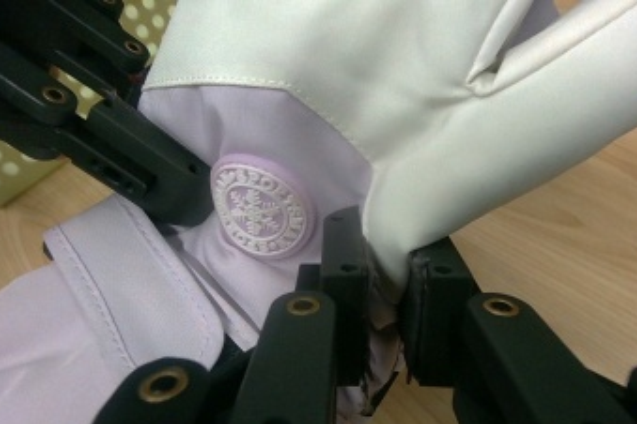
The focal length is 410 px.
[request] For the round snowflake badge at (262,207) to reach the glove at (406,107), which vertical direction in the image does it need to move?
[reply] up
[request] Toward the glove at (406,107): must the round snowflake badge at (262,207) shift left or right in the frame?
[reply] right
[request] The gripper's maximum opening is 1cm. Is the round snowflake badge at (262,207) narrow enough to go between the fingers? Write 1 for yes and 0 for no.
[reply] 0
